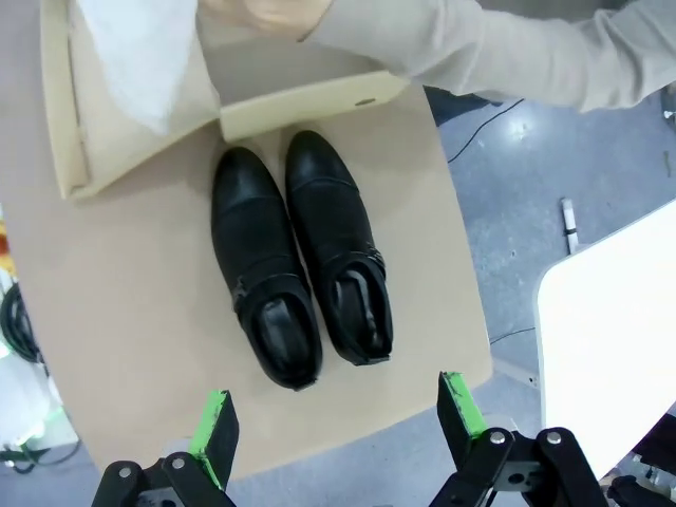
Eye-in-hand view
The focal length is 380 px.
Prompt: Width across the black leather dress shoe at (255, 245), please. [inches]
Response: 3.1in

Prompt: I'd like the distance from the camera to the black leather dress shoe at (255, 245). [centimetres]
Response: 37.7cm

